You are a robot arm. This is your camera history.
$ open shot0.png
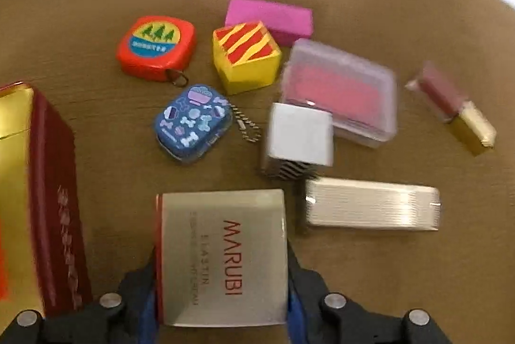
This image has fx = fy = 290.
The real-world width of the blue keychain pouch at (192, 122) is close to 4 cm.
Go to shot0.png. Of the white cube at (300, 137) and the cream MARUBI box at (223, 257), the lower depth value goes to the cream MARUBI box.
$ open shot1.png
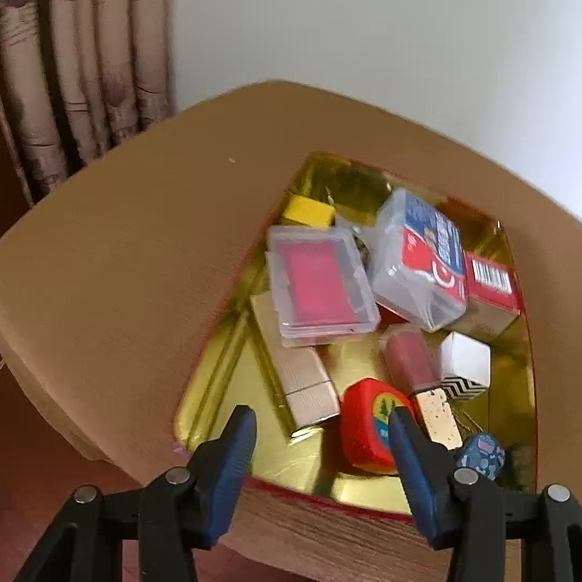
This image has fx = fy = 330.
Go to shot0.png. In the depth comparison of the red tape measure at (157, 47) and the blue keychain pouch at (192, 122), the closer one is the blue keychain pouch.
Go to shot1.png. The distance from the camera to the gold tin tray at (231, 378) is 20 cm.
